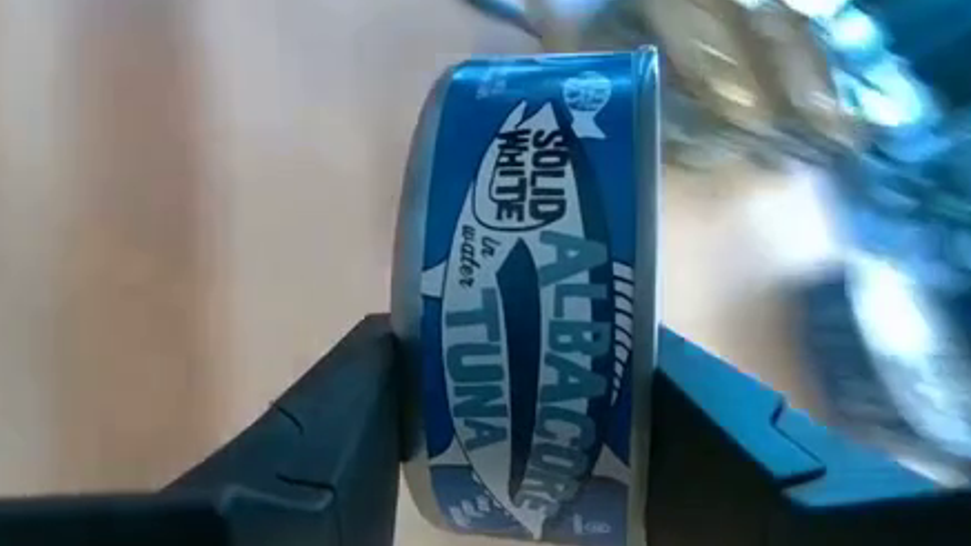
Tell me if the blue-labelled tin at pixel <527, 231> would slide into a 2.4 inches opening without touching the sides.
yes

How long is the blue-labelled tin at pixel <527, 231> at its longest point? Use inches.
about 2.6 inches

